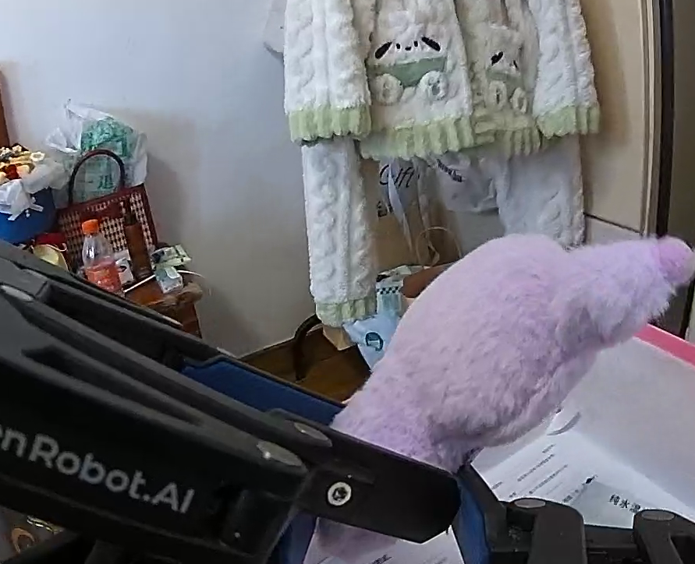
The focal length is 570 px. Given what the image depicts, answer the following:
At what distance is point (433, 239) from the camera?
1568 mm

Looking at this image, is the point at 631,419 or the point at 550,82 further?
the point at 550,82

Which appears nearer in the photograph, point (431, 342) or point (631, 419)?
point (431, 342)

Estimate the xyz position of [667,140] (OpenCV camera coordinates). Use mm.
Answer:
(394, -188, 634)

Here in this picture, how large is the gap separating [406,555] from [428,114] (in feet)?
2.360

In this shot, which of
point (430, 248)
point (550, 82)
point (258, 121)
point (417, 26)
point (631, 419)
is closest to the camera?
point (631, 419)

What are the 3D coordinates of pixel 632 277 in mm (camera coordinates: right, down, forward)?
(60, -2, 112)

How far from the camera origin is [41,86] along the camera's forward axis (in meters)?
1.147

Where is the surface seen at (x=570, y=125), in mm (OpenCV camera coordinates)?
(383, -283, 940)

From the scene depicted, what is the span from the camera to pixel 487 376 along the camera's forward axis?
0.117 metres

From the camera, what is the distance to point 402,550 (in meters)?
0.310

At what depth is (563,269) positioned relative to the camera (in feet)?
0.394

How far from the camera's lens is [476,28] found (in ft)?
2.915

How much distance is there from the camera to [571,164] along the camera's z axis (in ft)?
3.569

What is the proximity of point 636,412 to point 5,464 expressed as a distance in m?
0.348

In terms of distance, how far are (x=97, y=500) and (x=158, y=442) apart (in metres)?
0.012

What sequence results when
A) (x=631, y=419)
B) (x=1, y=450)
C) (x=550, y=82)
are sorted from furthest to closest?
1. (x=550, y=82)
2. (x=631, y=419)
3. (x=1, y=450)

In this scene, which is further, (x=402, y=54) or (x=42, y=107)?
(x=42, y=107)

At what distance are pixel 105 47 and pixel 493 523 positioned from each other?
1.381 metres

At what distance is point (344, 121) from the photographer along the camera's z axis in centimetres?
83.2

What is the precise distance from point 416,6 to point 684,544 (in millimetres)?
889

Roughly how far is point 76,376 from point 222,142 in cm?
141.0

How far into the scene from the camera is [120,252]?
112.1cm
